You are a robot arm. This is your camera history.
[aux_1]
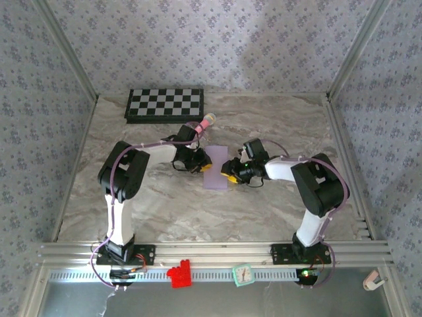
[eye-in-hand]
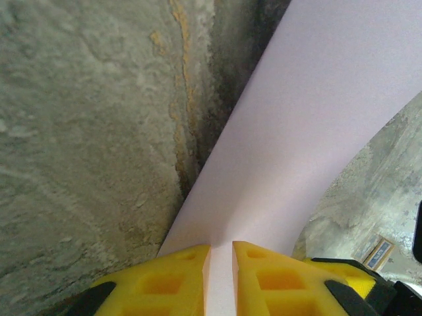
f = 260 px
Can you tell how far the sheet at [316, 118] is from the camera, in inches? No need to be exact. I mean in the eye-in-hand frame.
4 inches
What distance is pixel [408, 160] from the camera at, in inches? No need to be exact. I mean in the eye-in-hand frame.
10 inches
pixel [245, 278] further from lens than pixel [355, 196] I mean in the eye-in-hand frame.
no
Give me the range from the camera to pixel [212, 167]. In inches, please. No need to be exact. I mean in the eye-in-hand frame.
3 inches
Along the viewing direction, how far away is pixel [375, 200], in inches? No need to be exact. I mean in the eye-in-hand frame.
9 inches
